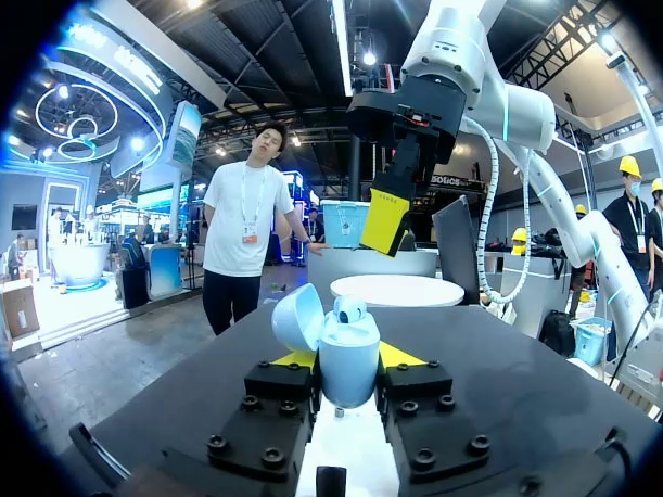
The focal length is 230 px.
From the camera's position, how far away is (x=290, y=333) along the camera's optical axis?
0.090m

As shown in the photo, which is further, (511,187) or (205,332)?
(511,187)

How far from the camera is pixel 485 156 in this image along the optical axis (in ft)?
14.808

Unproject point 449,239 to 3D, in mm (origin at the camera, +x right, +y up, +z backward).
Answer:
(655, 56, -1151)

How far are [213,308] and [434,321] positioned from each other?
43.96 inches

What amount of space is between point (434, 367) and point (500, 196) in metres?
6.301

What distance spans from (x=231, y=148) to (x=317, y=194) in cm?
293.9

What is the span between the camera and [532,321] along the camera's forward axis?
1.298 metres

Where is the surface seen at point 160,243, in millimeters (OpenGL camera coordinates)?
(-2260, 88, -2384)

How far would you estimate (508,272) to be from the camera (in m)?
1.690

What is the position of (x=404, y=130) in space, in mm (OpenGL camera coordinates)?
(59, 99, -166)

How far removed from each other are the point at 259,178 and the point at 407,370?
118.9cm

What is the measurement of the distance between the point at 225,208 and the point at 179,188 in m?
2.803

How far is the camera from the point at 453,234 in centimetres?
109.8

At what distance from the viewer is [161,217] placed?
12.769 feet

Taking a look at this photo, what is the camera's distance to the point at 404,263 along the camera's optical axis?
1.360 meters

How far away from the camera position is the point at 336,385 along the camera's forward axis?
8.6 cm

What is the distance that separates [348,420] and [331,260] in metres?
1.232

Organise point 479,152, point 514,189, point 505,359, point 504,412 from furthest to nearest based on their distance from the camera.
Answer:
point 479,152 > point 514,189 > point 505,359 > point 504,412

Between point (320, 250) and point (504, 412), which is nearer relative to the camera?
point (504, 412)

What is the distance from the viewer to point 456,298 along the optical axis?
0.801 meters

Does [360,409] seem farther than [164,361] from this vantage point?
No

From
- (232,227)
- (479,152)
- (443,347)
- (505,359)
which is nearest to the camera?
(505,359)
